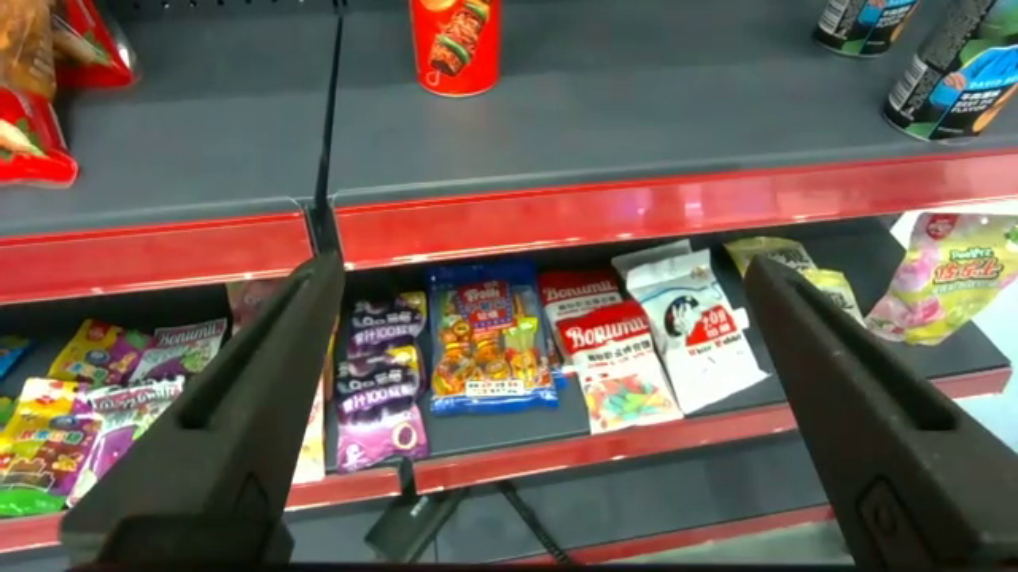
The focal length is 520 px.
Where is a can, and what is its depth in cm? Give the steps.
Location: (457, 26)
Edge pixels: (415, 48), (498, 48)
Size in the image = 498 - 415 = 83 px
Actual size ≈ 6.3 cm
Distance from the camera = focal length * actual size / size in the image = 520 * 6.3 / 83 = 39.5 cm
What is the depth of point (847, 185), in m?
0.359
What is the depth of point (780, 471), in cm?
104.5
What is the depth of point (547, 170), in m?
0.337
